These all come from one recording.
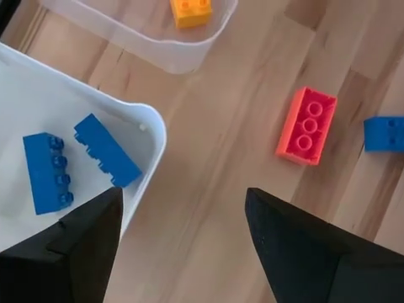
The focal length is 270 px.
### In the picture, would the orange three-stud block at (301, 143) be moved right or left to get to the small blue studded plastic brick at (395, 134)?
right

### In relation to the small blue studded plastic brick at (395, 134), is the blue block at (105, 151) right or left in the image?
left

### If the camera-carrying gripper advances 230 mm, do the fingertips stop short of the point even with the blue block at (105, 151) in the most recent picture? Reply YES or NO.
NO

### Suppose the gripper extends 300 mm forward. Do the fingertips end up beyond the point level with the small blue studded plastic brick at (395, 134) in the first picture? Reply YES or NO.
YES

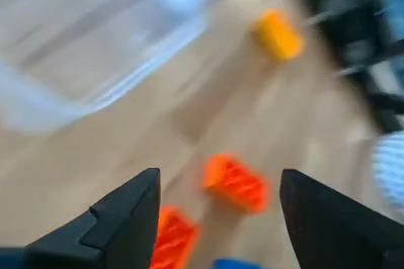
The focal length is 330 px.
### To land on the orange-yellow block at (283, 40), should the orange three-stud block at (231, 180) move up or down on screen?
up

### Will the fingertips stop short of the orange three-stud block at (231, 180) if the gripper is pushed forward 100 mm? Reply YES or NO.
YES

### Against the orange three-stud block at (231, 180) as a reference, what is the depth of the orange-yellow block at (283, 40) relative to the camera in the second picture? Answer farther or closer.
farther

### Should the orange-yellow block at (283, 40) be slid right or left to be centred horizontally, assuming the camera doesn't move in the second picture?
left

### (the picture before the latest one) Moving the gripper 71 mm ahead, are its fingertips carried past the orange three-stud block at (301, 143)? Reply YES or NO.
NO

